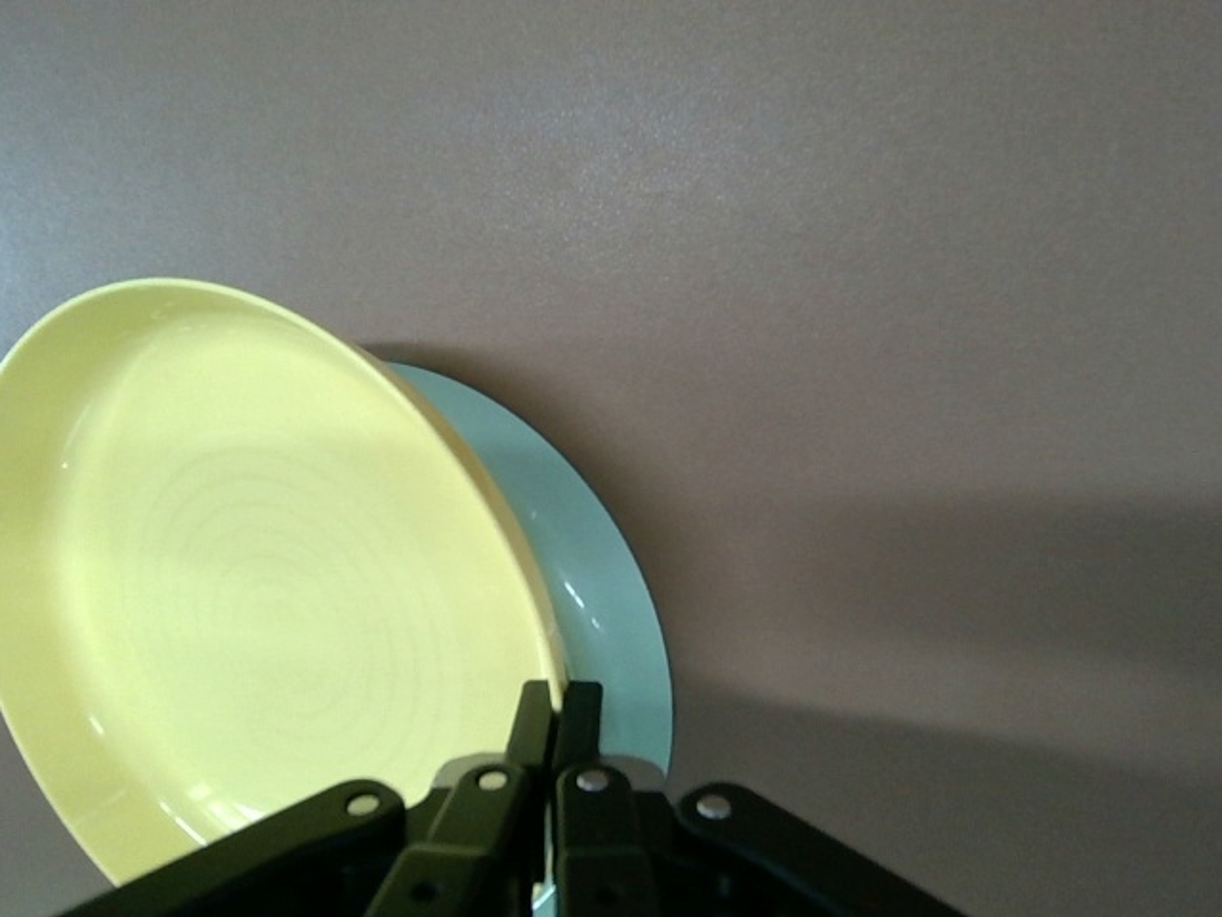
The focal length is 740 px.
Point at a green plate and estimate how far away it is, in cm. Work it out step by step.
Position in the image: (608, 595)
Endpoints: (473, 388), (671, 750)
Span in pixels = √((671 - 473)² + (750 - 388)²) = 413 px
True span ≈ 10.4 cm
Distance = focal length × true span / span in pixels = 740 × 10.4 / 413 = 18.6 cm
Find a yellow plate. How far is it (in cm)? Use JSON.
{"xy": [247, 574], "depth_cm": 19.4}
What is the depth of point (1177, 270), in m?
0.140
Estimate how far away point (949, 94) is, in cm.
14.9
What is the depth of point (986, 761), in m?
0.163
